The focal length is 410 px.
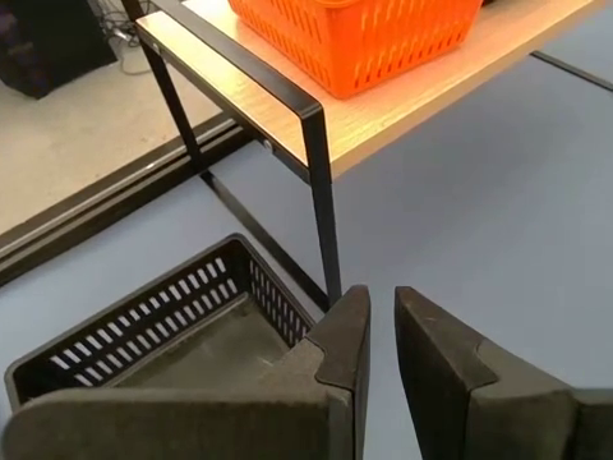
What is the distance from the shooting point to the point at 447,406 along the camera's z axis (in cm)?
6.5

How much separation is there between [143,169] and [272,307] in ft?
0.65

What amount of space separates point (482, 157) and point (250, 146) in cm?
22.6

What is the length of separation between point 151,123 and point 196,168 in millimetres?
1644

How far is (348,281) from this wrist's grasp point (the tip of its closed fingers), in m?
0.21

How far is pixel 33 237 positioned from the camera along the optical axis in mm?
358

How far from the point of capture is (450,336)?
0.07 metres

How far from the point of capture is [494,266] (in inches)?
12.16

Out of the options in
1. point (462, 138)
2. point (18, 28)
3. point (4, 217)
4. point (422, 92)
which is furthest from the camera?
point (18, 28)

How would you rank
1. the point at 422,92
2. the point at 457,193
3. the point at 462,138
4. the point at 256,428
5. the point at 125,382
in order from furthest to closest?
1. the point at 462,138
2. the point at 457,193
3. the point at 125,382
4. the point at 422,92
5. the point at 256,428

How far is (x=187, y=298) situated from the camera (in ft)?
0.95

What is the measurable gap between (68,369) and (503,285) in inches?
11.81

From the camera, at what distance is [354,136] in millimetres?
199

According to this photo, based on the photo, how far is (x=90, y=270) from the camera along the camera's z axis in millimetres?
348

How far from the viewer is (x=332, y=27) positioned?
7.05 inches

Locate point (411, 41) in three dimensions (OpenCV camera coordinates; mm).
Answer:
(54, -96, 207)

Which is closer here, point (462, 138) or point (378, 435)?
point (378, 435)

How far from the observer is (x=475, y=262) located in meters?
0.31

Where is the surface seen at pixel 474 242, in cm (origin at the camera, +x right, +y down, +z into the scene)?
(13.6, 1.0, 32.4)

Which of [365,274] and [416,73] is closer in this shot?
[416,73]

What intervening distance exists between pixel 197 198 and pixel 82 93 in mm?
2031

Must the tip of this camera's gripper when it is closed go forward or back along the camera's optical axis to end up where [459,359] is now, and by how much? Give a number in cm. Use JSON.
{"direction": "back", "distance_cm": 4.4}

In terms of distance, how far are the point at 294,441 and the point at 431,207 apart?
0.34m

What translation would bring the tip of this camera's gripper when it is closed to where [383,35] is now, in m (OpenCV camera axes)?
(0.017, -0.113, 0.086)

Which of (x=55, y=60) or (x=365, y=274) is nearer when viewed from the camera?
(x=365, y=274)

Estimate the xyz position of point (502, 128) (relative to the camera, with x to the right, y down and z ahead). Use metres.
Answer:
(0.199, -0.103, 0.403)

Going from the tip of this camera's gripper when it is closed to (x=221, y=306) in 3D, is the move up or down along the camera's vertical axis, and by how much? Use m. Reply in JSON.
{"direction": "down", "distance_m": 0.035}
